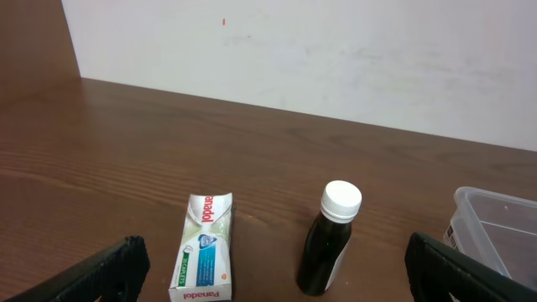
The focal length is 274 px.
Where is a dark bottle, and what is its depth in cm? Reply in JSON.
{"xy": [331, 243], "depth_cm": 22.3}
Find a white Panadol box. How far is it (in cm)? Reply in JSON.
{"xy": [201, 247], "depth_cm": 25.2}
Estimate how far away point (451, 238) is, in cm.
24.9
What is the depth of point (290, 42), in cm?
56.6
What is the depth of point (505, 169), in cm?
51.4
